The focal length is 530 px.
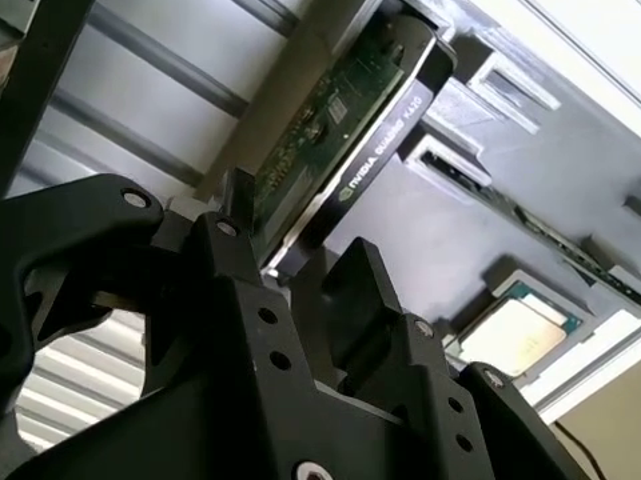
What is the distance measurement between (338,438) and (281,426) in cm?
1.7

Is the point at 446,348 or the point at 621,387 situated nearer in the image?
the point at 446,348

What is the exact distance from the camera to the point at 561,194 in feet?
0.813

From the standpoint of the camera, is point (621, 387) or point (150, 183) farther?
point (621, 387)

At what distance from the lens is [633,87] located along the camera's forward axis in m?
0.231

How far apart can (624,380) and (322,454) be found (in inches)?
68.21

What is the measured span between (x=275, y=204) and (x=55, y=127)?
0.376ft

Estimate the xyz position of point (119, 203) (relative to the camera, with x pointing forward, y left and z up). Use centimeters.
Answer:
(10.1, 3.9, 0.7)

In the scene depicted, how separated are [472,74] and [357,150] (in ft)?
0.227

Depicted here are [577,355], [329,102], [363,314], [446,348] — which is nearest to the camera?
[363,314]

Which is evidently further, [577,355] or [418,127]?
[577,355]

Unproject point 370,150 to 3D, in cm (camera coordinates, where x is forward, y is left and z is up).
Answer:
(15.4, -1.4, 2.6)

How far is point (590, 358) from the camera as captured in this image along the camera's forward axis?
312 mm

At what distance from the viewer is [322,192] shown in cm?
15.9

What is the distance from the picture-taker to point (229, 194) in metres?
0.132

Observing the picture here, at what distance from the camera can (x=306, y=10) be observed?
0.674 ft

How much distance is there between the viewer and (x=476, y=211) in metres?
0.249

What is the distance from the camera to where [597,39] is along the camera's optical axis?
21.9 centimetres

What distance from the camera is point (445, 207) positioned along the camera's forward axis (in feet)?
0.811

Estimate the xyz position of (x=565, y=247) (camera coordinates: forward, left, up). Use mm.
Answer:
(243, -108, -3)

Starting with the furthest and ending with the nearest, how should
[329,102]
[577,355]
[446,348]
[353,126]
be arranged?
[577,355], [446,348], [329,102], [353,126]

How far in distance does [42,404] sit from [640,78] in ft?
1.164

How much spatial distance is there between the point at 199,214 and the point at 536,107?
0.140 metres
